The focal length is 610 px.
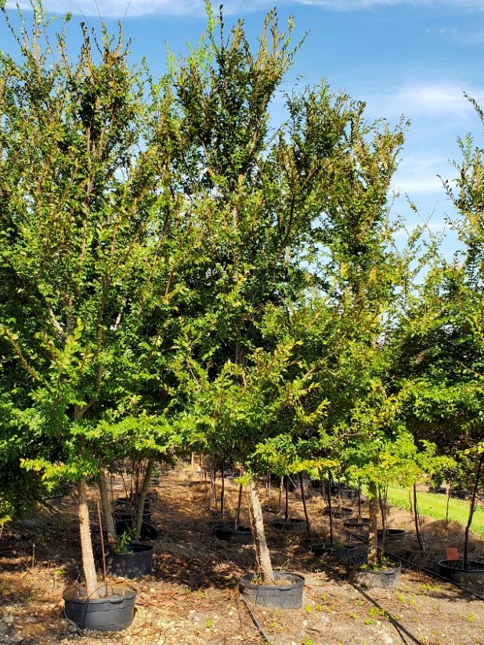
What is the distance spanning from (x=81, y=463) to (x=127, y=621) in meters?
2.86

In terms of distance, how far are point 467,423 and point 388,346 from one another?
182cm

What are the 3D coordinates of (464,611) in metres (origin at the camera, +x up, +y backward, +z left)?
(-5.11, -10.95, -3.92)

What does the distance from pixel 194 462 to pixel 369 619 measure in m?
16.4

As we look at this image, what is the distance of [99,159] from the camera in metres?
9.09

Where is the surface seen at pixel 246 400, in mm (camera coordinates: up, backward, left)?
(-1040, -8136, -56)

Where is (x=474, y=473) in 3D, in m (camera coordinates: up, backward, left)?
(-3.29, -13.44, -5.05)

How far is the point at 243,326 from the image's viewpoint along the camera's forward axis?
10.3m

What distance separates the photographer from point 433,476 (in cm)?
1126

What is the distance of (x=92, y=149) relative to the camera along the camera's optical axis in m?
9.20

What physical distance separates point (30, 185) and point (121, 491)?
1721 centimetres

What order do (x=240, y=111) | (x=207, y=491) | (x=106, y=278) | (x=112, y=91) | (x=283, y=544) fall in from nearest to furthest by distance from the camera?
1. (x=106, y=278)
2. (x=112, y=91)
3. (x=240, y=111)
4. (x=283, y=544)
5. (x=207, y=491)

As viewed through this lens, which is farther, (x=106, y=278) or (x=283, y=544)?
(x=283, y=544)

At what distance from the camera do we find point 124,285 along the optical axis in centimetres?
803

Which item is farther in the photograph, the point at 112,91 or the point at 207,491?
the point at 207,491

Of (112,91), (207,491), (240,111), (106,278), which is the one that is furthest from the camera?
(207,491)

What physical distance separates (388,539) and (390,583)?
4.69m

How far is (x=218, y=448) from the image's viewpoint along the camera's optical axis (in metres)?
9.29

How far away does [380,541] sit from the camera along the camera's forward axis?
51.1 feet

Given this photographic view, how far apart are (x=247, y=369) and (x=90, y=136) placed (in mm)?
4539

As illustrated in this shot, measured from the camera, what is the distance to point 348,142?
1193cm

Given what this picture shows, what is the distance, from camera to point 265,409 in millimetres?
8775
